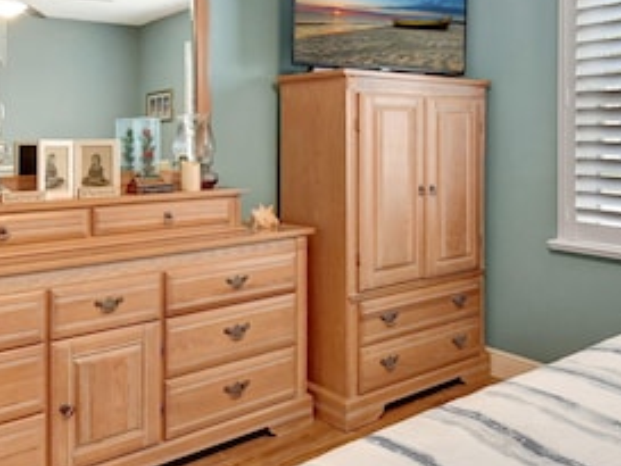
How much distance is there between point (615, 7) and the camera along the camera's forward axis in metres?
2.79

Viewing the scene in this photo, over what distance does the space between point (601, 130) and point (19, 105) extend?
8.14 feet

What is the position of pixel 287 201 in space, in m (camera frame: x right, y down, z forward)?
(-0.09, -0.17, 3.41)

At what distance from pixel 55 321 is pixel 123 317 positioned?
0.76ft

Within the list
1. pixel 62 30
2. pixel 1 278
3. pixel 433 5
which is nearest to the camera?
pixel 1 278

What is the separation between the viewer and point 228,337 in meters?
2.92

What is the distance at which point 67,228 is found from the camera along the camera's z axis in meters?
2.72

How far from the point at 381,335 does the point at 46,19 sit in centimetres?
198

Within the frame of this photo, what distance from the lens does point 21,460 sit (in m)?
2.51

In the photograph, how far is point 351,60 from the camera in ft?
10.8

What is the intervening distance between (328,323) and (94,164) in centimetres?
124

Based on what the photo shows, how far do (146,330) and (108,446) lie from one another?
1.39 ft

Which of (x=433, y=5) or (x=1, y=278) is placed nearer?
(x=1, y=278)

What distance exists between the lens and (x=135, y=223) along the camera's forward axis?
286cm

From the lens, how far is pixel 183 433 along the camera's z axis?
9.33ft

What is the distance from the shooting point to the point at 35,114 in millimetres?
2797

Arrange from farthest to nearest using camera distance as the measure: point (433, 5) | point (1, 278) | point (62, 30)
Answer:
point (433, 5)
point (62, 30)
point (1, 278)

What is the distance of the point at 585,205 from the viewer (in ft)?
9.99

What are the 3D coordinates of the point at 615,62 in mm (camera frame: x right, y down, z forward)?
(1405, -782, 2836)

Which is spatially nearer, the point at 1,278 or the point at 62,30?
the point at 1,278

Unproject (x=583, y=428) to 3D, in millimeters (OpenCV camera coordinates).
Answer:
(598, 424, 1430)

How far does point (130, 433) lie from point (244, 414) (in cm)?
47

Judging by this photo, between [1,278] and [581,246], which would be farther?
[581,246]
